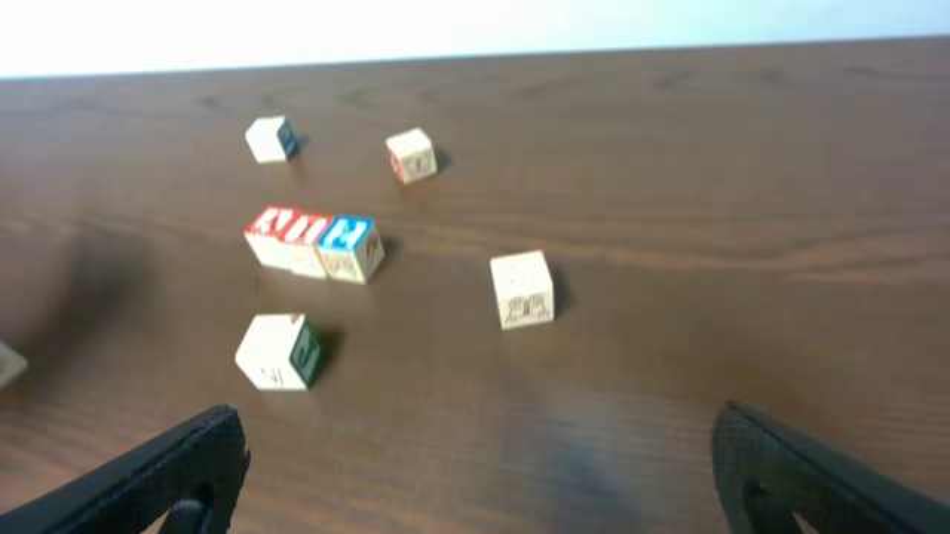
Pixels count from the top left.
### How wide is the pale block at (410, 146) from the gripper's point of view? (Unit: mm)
Somewhere near 35 mm.

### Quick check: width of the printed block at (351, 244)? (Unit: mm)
roughly 42 mm

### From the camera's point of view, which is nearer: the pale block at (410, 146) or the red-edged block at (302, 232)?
I'd say the red-edged block.

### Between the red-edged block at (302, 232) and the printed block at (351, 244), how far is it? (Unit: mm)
Estimated: 40 mm.

